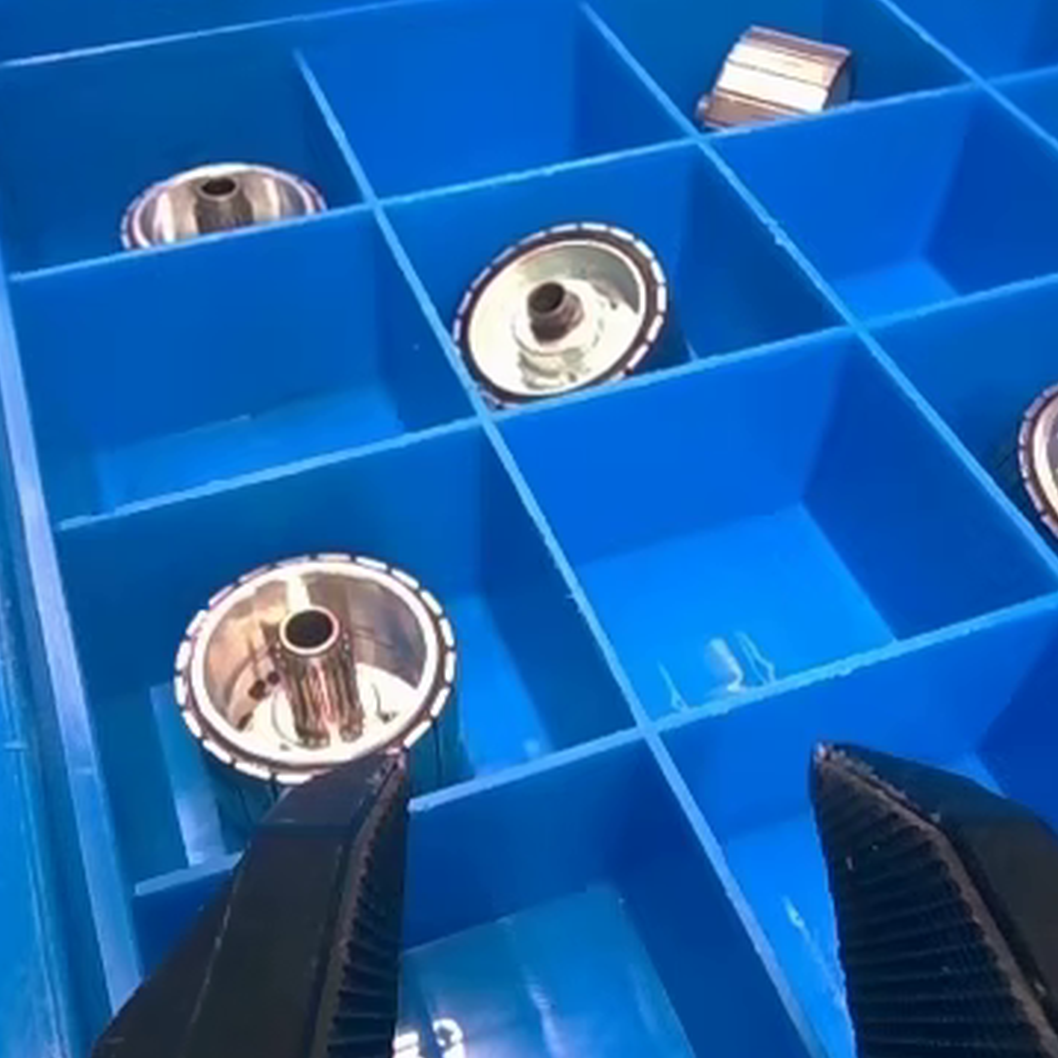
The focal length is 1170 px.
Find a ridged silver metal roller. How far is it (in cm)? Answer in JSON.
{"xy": [319, 664], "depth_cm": 14.0}
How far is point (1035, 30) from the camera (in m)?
0.242
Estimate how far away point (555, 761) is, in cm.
12.5
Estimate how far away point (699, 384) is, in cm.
16.3
